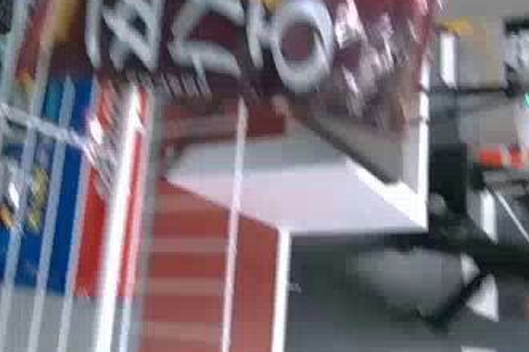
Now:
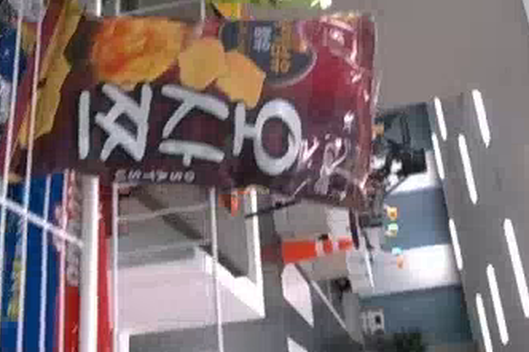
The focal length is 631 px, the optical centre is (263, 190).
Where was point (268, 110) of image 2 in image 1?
[292, 9]
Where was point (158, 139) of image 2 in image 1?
[168, 43]
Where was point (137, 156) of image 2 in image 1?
[150, 64]
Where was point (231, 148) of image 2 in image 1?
[248, 54]
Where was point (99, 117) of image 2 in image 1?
[110, 18]
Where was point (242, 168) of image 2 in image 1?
[265, 77]
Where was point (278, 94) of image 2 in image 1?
out of view
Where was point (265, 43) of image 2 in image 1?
out of view
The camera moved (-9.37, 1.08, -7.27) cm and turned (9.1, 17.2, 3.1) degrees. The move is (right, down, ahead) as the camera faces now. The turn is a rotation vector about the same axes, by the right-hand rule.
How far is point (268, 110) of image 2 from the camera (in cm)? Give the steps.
In image 1: (292, 9)
Lens distortion: small
Without the rotation = (292, 9) rotated by (-9.1, -17.2, -3.1) degrees = (94, 114)
Parallax in x = 94 − 268 = -174 px
Pixels from centre = 94 − 263 = -169 px
Depth = (focal length × move right − pixels from centre × move ahead) / parallax = (631 × (-9.37) − (-169) × (-7.27)) / (-174) = (-5912.47 − 1228.63) / (-174) = -7141.1 / (-174) = 41.0 cm
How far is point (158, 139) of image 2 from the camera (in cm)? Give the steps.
In image 1: (168, 43)
Lens distortion: small
Without the rotation = (168, 43) rotated by (-9.1, -17.2, -3.1) degrees = (-43, 148)
Parallax in x = -43 − 158 = -201 px
Pixels from centre = -43 − 263 = -306 px
Depth = (focal length × move right − pixels from centre × move ahead) / parallax = (631 × (-9.37) − (-306) × (-7.27)) / (-201) = (-5912.47 − 2224.62) / (-201) = -8137.09 / (-201) = 40.5 cm
